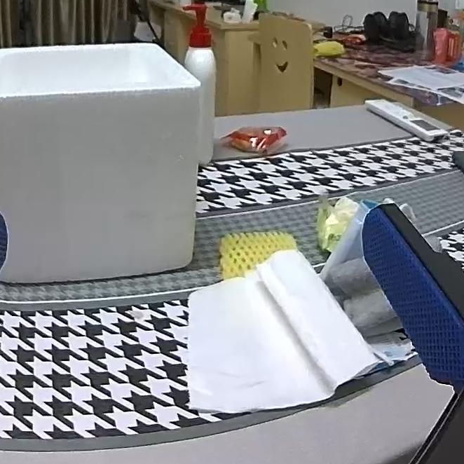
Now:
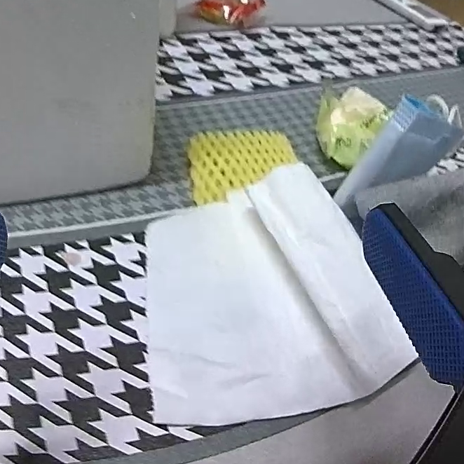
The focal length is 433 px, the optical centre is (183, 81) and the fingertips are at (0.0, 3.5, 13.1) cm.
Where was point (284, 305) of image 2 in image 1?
[279, 339]
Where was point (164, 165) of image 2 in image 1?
[202, 257]
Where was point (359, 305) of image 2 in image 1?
[327, 336]
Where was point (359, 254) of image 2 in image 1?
[330, 302]
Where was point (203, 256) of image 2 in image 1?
[226, 311]
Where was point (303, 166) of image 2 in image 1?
[298, 253]
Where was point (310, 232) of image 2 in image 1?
[296, 292]
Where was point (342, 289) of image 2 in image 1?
[317, 326]
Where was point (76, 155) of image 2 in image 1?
[141, 248]
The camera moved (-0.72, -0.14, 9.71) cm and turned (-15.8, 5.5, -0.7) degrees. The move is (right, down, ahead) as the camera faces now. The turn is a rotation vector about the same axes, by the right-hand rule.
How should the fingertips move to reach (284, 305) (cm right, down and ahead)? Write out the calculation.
Same point in image 1: (279, 339)
Lens distortion: too large to triangulate
Depth by eye ≈ 14.1 cm
Right of the camera ≈ 3.7 cm
Down from the camera ≈ 8.2 cm
From the fingertips = (right, down, depth) - fingertips = (3.7, 8.2, 14.1) - (0.0, 3.5, 13.1) = (3.7, 4.7, 1.0) cm
Between the fingers? no
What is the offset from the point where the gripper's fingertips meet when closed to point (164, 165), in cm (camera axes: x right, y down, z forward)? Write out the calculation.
Same point in image 1: (202, 257)
Lens distortion: too large to triangulate
Depth by eye ≈ 23.0 cm
Right of the camera = (x - centre x) * depth / focal length = (164 - 183) * 23.0 / 433 = -1.0 cm
Down from the camera = (y - centre y) * depth / focal length = (165 - 81) * 23.0 / 433 = 4.5 cm
From the fingertips = (right, down, depth) - fingertips = (-1.0, 4.5, 23.0) - (0.0, 3.5, 13.1) = (-1.0, 1.0, 9.9) cm
Between the fingers? no
